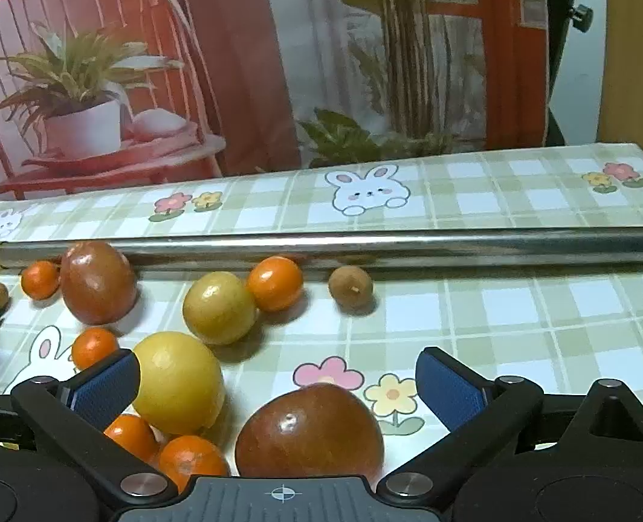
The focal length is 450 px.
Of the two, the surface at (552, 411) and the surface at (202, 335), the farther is the surface at (202, 335).
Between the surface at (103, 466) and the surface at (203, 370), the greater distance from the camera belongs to the surface at (203, 370).
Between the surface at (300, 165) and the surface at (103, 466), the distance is 635 mm.
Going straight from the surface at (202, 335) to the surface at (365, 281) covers 107 mm.
